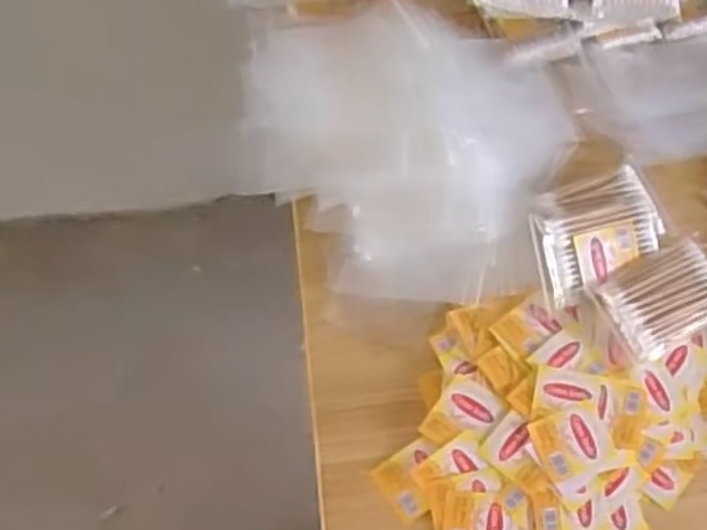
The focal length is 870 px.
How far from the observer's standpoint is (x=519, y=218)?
0.54 m

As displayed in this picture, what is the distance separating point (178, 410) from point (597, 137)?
0.67 meters

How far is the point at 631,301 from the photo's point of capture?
0.51m

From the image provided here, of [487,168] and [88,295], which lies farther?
[88,295]

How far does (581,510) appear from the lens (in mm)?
475

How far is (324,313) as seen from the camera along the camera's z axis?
0.57 m

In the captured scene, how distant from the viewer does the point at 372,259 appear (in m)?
0.57

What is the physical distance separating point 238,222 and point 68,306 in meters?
0.23

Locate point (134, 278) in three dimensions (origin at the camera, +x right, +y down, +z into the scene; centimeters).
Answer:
(-27.0, 2.1, 118.4)

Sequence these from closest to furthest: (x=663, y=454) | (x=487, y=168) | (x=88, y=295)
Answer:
1. (x=663, y=454)
2. (x=487, y=168)
3. (x=88, y=295)

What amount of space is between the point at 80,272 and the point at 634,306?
855 mm

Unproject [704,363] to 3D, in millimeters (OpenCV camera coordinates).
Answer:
(219, 61, 513)

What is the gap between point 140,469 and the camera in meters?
1.07

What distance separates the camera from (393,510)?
49.9cm

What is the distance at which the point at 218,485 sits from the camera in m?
1.05

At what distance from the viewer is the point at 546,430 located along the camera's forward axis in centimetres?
49.3

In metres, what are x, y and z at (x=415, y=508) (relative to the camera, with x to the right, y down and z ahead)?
(0.035, 0.140, 0.492)

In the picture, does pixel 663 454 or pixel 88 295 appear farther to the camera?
pixel 88 295

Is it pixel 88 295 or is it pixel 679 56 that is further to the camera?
pixel 88 295

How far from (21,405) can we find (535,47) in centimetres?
78.1

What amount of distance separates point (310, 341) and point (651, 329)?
215 millimetres

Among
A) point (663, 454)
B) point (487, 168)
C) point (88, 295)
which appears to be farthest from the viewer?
point (88, 295)

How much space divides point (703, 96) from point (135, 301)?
78.5cm
